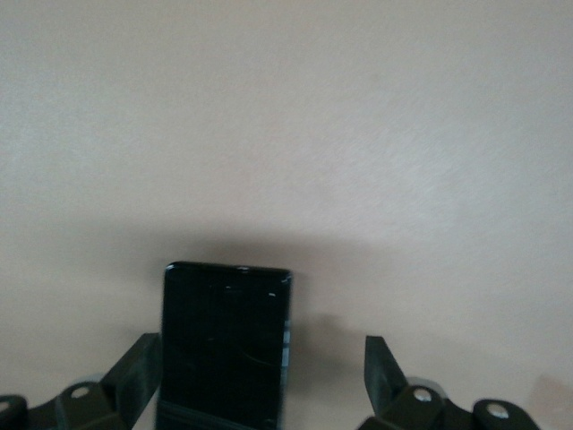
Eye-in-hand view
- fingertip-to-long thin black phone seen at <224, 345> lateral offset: left by 0.02 m
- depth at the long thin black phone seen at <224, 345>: 0.18 m
